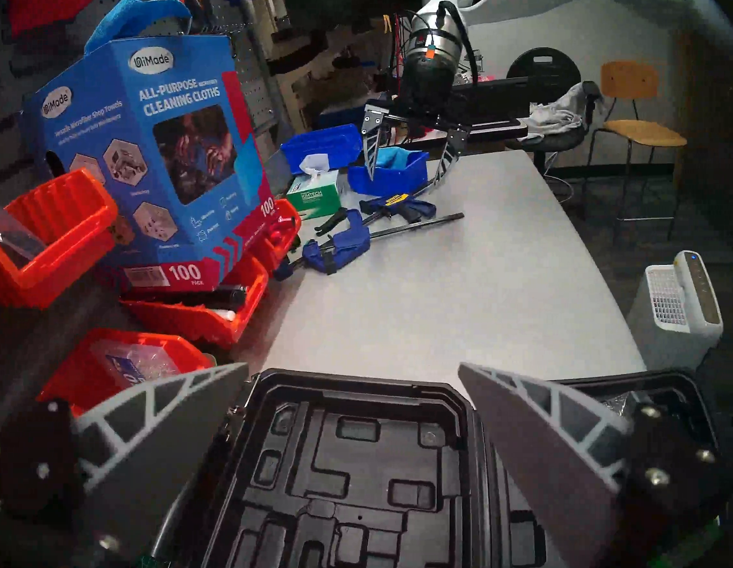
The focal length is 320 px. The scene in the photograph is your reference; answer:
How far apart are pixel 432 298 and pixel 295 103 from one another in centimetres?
96.1

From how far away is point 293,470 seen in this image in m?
0.283

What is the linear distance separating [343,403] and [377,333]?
139 mm

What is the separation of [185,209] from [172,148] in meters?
0.055

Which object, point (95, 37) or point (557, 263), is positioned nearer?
point (95, 37)

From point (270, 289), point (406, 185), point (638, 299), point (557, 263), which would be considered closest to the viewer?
point (557, 263)

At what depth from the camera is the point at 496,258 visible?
1.668 feet

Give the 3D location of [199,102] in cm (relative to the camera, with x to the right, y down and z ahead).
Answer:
(-16.3, -18.0, 27.8)

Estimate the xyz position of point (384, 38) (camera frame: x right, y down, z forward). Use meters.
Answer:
(0.095, -1.166, 1.361)

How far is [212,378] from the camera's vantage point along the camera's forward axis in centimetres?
8.8

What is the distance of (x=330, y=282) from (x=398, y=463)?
329 mm

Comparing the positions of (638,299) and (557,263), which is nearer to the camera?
(557,263)

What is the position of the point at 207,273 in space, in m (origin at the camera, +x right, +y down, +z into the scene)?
(-0.158, -0.011, 0.299)

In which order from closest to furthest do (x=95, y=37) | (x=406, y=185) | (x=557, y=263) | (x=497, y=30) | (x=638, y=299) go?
(x=95, y=37), (x=557, y=263), (x=406, y=185), (x=638, y=299), (x=497, y=30)

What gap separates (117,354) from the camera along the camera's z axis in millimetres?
271

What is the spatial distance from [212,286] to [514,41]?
8.671ft

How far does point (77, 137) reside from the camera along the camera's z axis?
0.220 metres

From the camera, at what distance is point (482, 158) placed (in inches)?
32.77

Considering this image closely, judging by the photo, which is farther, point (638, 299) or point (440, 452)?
point (638, 299)

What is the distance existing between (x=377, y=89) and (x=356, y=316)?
1.149 m

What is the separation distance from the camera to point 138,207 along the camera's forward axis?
0.260 m

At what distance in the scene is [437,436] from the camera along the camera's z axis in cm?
29.9

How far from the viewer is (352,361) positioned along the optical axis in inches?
16.15
